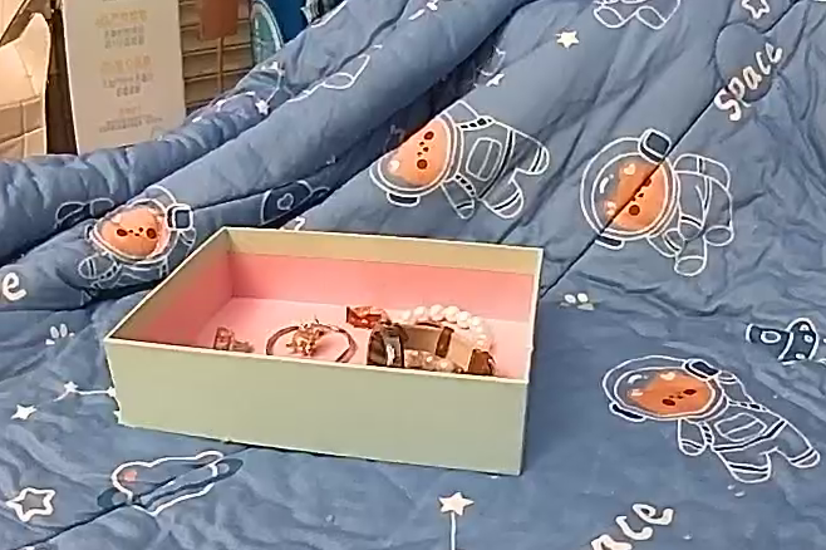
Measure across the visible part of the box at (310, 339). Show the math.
Actual span: about 22.0 cm
Edges: (123, 321), (530, 362)
Span in the image = sqrt((530 - 123)^2 + (362 - 321)^2) = 409 px
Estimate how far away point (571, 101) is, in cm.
48.9
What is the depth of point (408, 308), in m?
0.47
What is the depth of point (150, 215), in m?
0.47
